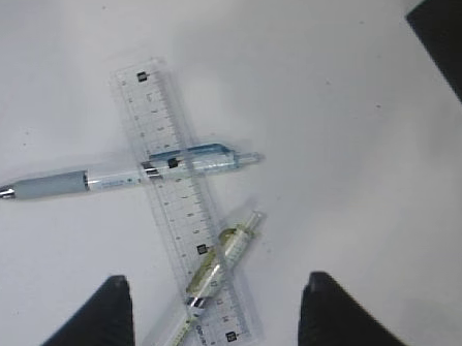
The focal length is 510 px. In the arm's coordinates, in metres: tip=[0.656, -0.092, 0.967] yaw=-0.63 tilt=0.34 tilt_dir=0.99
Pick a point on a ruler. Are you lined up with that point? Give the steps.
Ruler: at (181, 196)
Going straight down, the gripper lands at: (213, 199)
Error right in the image ~ -0.018 m
Error up in the image ~ 0.001 m
Image right, in the arm's axes = (cos(yaw), sin(yaw)) = (cos(-0.63), sin(-0.63)) = (0.808, -0.589)
Image up, in the arm's axes = (-sin(yaw), cos(yaw)) = (0.589, 0.808)
Move = error right * image right + error up * image up = -0.018 * (0.808, -0.589) + 0.001 * (0.589, 0.808) = (-0.014, 0.011) m
Target = tip + move = (0.656, -0.092) + (-0.014, 0.011) = (0.642, -0.081) m
Distance to move = sqrt((-0.014)**2 + 0.011**2) = 0.018 m
Lined up (within 0.02 m)? 0.018 < 0.02, so yes
